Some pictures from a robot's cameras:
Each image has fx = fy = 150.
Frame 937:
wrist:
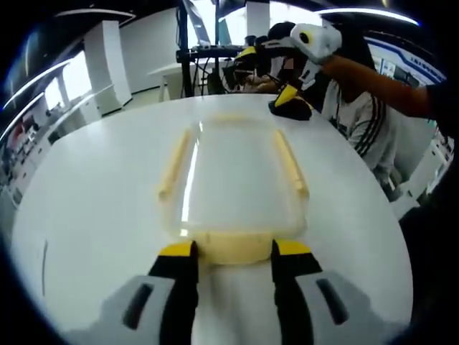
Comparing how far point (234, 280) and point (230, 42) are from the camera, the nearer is point (234, 280).
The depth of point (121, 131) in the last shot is 27cm.
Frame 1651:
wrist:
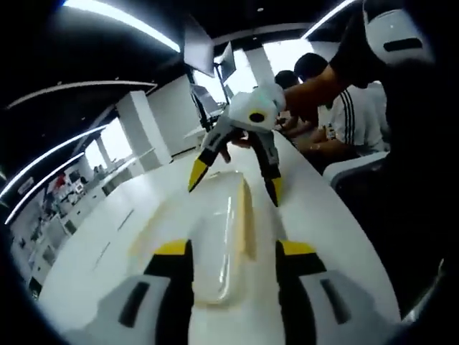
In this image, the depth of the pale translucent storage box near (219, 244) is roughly 21cm.
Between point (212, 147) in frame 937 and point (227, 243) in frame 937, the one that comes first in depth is point (227, 243) in frame 937.
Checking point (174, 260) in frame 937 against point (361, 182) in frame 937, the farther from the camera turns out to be point (361, 182) in frame 937.
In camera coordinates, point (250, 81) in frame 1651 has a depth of 412cm.
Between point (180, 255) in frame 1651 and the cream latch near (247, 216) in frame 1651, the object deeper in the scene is the cream latch near (247, 216) in frame 1651.
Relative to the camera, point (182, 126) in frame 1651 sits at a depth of 460cm.
